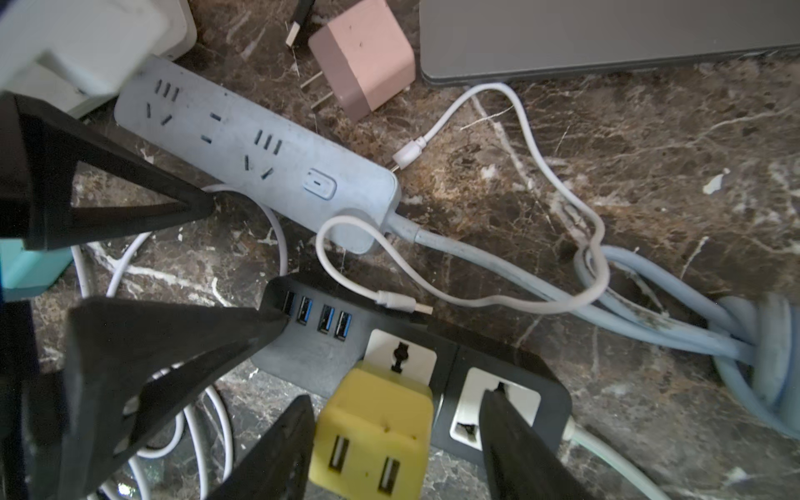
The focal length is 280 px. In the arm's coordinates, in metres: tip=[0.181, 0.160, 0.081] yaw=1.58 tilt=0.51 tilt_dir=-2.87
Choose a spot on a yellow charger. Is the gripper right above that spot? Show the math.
Yellow charger: pixel (371, 433)
Where the gripper would land: (412, 363)
Offset right in the image: about -0.009 m
Offset up in the image: about -0.007 m
Image right, in the arm's axes = (cos(yaw), sin(yaw)) = (cos(1.58), sin(1.58)) = (-0.009, 1.000)
Image up, in the arm's axes = (-sin(yaw), cos(yaw)) = (-1.000, -0.009)
Move = offset right * image right + offset up * image up = -0.009 * (-0.009, 1.000) + (-0.007) * (-1.000, -0.009) = (0.007, -0.009) m
Target = tip + move = (0.181, 0.160) + (0.007, -0.009) = (0.188, 0.151) m
Length of the move = sqrt(0.007^2 + (-0.009)^2) = 0.011 m
Lined up (within 0.02 m)? 0.011 < 0.02, so yes
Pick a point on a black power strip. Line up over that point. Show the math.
Black power strip: pixel (311, 354)
Where the gripper would land: (412, 363)
Offset right in the image: about -0.052 m
Offset up in the image: about 0.000 m
Image right, in the arm's axes = (cos(yaw), sin(yaw)) = (cos(1.58), sin(1.58)) = (-0.009, 1.000)
Image up, in the arm's axes = (-sin(yaw), cos(yaw)) = (-1.000, -0.009)
Move = offset right * image right + offset up * image up = -0.052 * (-0.009, 1.000) + 0.000 * (-1.000, -0.009) = (0.000, -0.052) m
Target = tip + move = (0.181, 0.160) + (0.000, -0.052) = (0.181, 0.108) m
Length of the move = sqrt(0.000^2 + (-0.052)^2) = 0.052 m
Lined up to begin with (within 0.02 m)? 0.052 >= 0.02, so no
